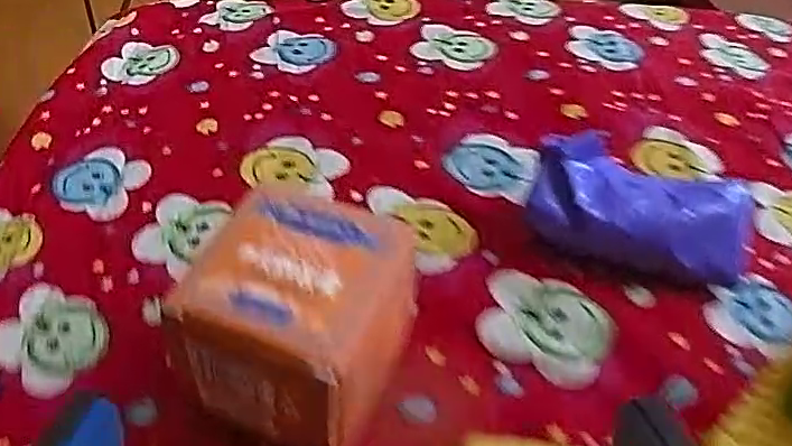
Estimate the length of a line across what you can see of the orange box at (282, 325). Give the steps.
Actual size ≈ 5.9 cm
Endpoints: (236, 423), (341, 205)
Apparent size = √((341 − 236)² + (423 − 205)²) = 242 px
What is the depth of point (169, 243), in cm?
22.3
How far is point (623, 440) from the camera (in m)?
0.102
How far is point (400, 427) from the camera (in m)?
0.173
